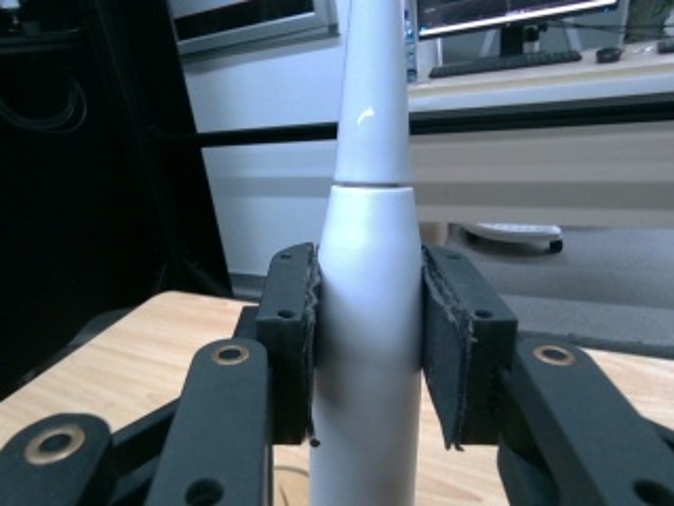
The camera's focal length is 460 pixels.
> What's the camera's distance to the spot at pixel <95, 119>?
139.8 centimetres
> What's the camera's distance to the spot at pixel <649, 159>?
112.2 centimetres
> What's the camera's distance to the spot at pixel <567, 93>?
108.8 centimetres
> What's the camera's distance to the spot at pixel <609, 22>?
168.5 centimetres
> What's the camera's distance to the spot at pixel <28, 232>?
123.9 centimetres
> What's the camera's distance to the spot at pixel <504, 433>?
7.5 centimetres
